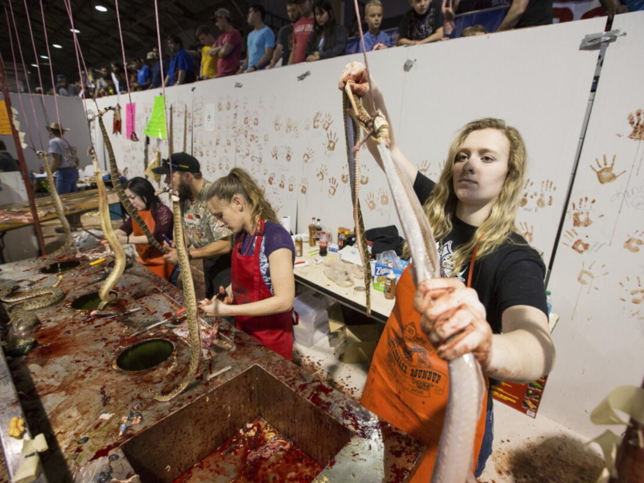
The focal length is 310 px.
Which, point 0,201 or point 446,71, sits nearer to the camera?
point 446,71

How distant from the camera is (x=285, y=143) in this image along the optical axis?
3.96 metres

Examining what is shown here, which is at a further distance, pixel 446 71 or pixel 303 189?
pixel 303 189

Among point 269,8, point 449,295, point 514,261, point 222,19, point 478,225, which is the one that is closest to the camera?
point 449,295

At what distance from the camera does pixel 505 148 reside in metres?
1.16

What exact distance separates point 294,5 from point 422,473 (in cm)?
511

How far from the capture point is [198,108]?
5.38 m

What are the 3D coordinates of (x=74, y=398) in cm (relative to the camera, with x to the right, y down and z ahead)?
(-90, 58, 117)

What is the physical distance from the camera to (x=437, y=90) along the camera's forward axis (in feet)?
8.28

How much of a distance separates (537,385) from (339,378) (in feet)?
5.28

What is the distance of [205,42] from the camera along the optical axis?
5.71 metres

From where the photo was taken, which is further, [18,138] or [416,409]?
[18,138]

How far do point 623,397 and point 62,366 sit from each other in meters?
1.77

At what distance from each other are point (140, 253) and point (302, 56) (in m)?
3.14

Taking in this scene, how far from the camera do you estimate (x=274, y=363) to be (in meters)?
1.34

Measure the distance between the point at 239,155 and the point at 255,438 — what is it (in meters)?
4.17

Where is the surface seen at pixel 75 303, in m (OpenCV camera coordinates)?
(-1.38, 0.35, 1.80)

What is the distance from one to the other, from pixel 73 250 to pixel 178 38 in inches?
255

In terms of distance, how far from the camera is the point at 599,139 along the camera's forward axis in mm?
1821

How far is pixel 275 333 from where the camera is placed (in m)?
1.92

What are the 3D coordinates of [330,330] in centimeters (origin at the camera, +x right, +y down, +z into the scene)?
(10, 95, 326)

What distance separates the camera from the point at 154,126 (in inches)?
223

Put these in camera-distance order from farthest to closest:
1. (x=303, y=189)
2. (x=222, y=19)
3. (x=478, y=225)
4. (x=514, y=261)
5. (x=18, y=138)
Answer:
(x=222, y=19) > (x=303, y=189) > (x=18, y=138) > (x=478, y=225) > (x=514, y=261)
